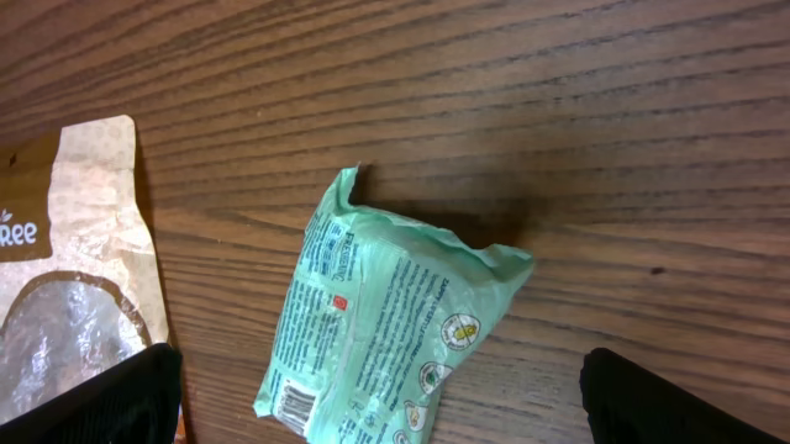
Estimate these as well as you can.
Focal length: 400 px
Along the line the hand is pointing, how far ahead of the fingertips does the brown PanTree pouch lie?
=> 90mm
Along the approach axis, how far is the teal snack packet ahead of the jaws?
=> 30mm
Which way is the brown PanTree pouch from the gripper, left or right?
=> left
How much do the fingers need to go left or right to get in line with the teal snack packet?
=> 2mm right
